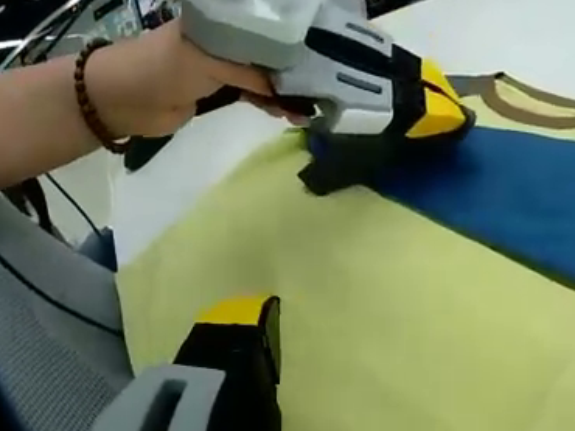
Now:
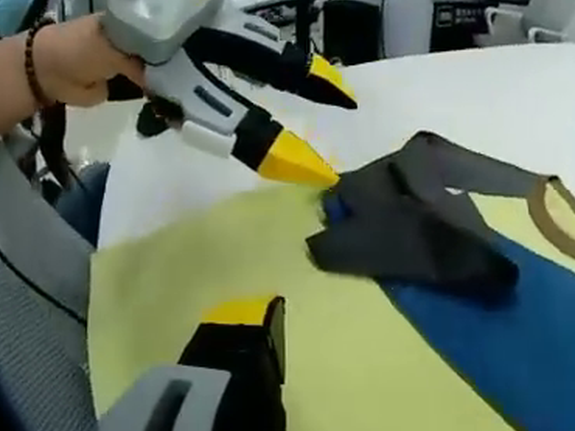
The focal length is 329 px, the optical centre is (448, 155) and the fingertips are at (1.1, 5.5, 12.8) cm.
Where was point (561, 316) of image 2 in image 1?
[536, 166]
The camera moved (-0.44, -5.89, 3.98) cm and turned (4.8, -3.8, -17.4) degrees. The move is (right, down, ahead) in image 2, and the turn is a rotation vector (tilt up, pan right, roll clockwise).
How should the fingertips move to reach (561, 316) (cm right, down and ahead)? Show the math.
Same point in image 1: (536, 166)
Lens distortion: too large to triangulate
Depth by eye ≈ 19.3 cm
Right of the camera ≈ 7.6 cm
Down from the camera ≈ 10.8 cm
From the fingertips = (right, down, depth) − fingertips = (7.6, 10.8, 19.3) − (1.1, 5.5, 12.8) = (6.5, 5.3, 6.5) cm
Would closing now pinch that exact spot? no
